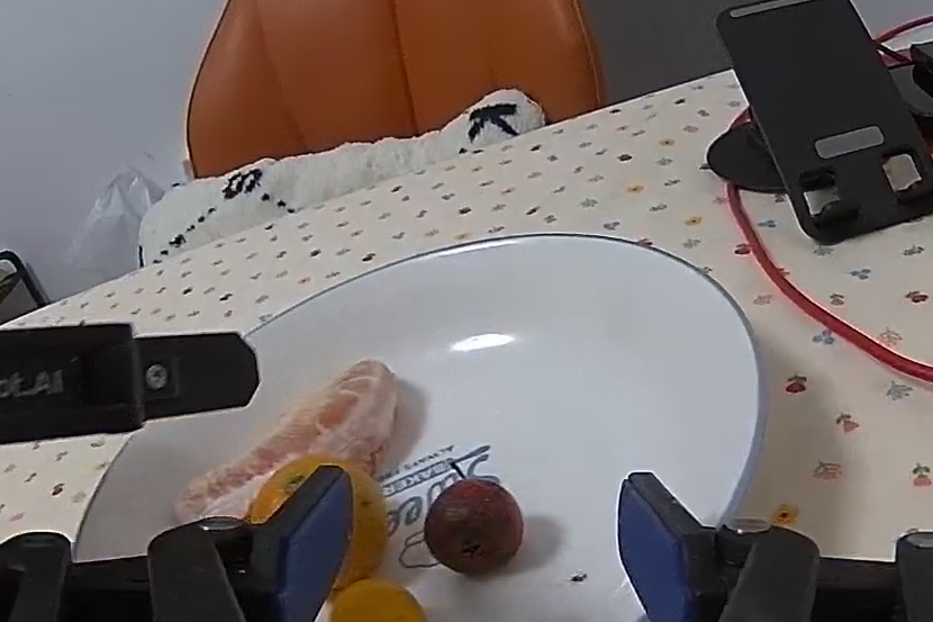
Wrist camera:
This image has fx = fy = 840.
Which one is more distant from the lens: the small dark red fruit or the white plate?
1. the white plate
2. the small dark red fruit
1

